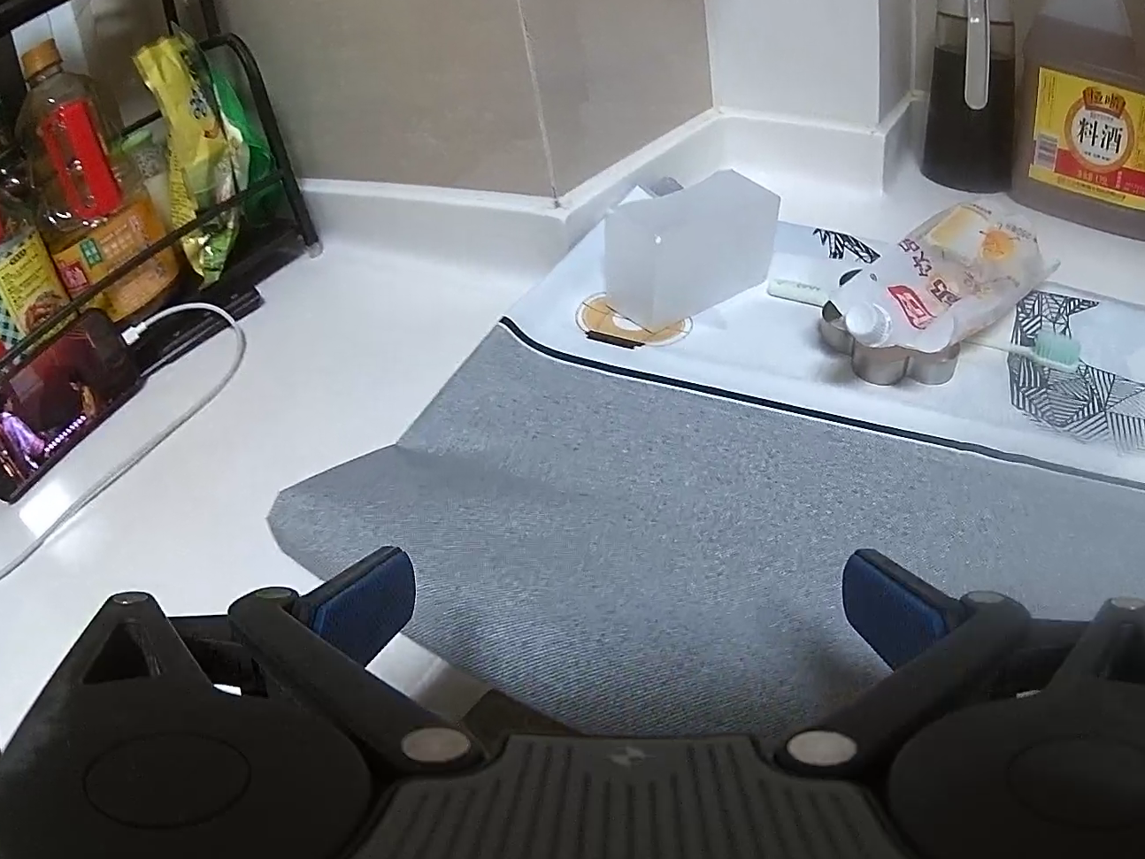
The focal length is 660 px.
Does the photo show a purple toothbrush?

no

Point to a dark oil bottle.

(970,88)

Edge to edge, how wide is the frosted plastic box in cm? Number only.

7.1

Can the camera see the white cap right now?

yes

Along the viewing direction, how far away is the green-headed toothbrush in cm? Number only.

30.8

